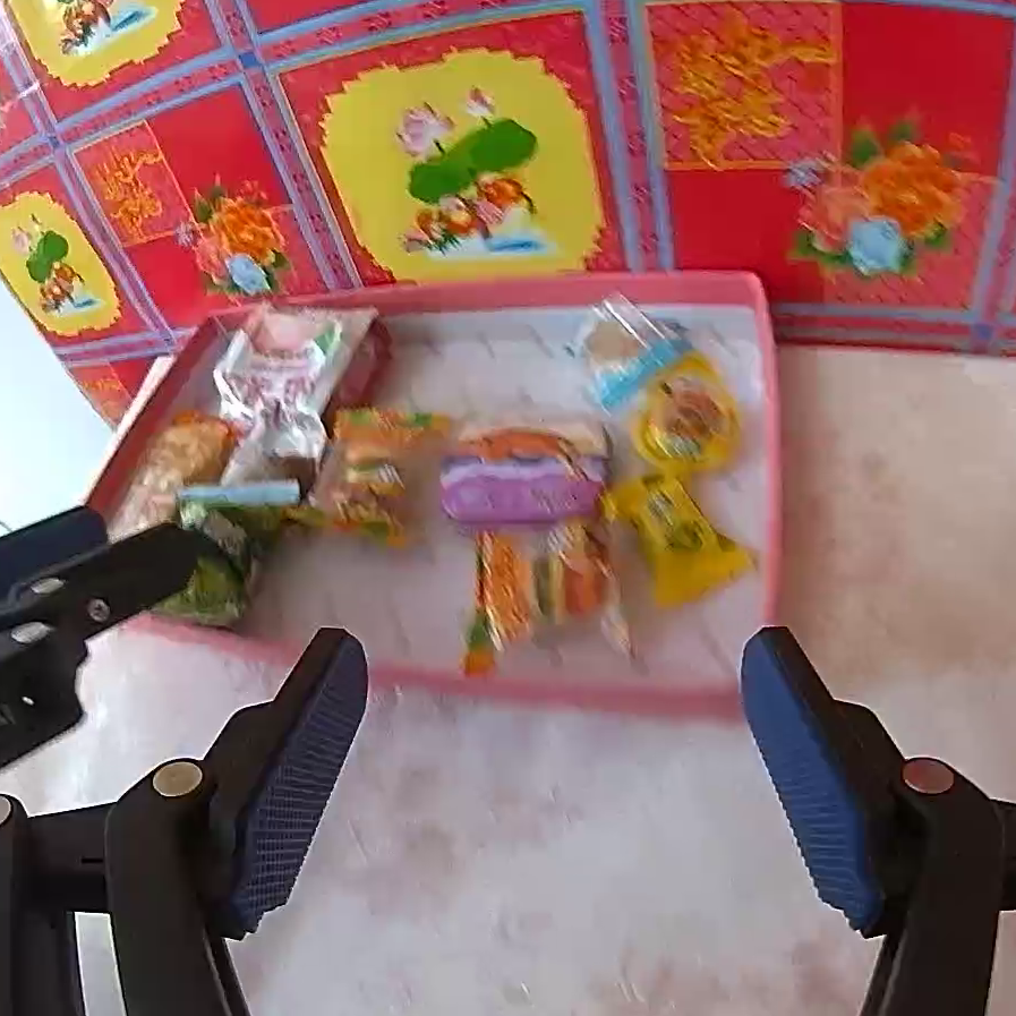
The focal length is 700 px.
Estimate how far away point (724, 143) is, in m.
0.226
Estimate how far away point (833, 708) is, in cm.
8.7
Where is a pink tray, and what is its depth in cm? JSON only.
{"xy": [484, 348], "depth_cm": 31.1}
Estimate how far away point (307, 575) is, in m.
0.248
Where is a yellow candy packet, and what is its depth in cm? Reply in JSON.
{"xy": [691, 557], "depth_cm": 20.9}
